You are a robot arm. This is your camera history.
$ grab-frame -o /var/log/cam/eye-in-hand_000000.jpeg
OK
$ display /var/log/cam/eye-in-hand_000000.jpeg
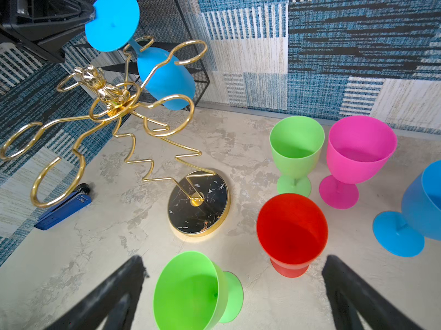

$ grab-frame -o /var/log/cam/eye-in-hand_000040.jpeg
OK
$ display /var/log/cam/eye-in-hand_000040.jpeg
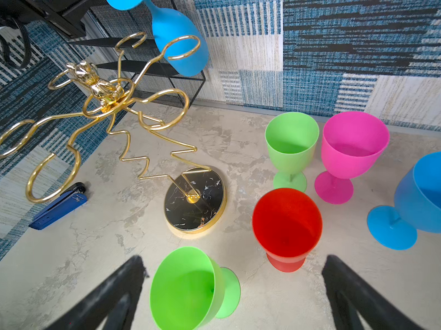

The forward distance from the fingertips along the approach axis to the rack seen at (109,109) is 169 mm.
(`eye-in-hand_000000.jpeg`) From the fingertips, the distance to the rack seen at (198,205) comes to 356 mm.
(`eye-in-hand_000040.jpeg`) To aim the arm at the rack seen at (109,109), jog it 148 mm to the left and 41 mm up.
